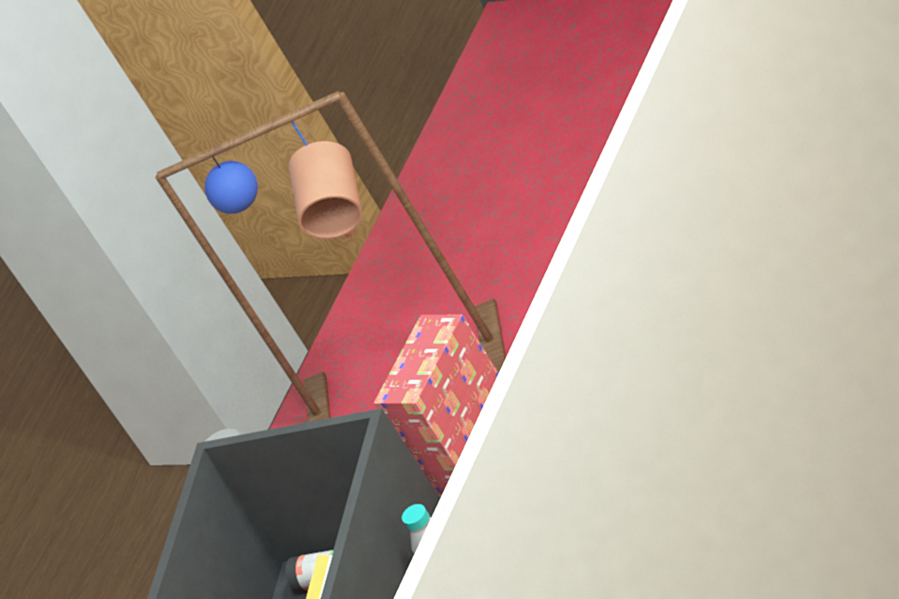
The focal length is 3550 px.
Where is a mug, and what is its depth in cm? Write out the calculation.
Location: (325, 190)
Edge pixels: (316, 142), (334, 238)
Span in pixels = sqrt((334 - 316)**2 + (238 - 142)**2) = 98 px
True span ~ 12.1 cm
Distance from the camera = focal length * true span / span in pixels = 3550 * 12.1 / 98 = 438.3 cm
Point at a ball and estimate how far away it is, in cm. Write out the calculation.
Location: (230, 187)
Edge pixels: (204, 187), (257, 187)
Span in pixels = 257 - 204 = 53 px
True span ~ 6.5 cm
Distance from the camera = focal length * true span / span in pixels = 3550 * 6.5 / 53 = 435.4 cm
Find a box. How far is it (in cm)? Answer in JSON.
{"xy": [438, 393], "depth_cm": 433.4}
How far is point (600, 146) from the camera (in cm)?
484.5
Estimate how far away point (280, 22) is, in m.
6.757
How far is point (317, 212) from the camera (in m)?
4.433
